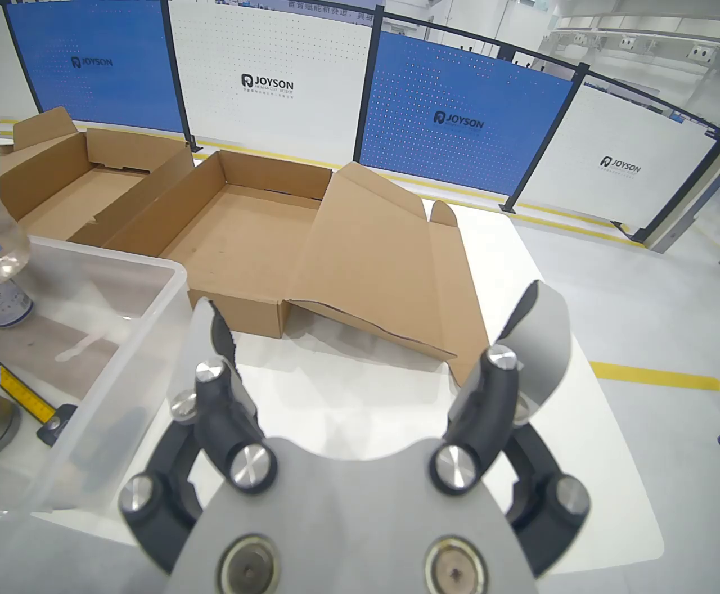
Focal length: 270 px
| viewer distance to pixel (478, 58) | 1747 mm |
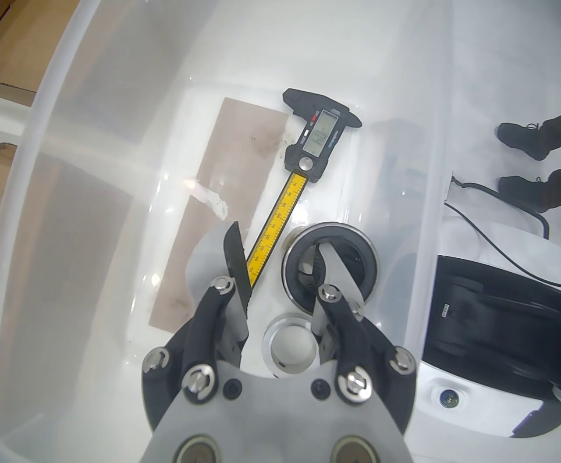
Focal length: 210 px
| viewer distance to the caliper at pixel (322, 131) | 170 mm |
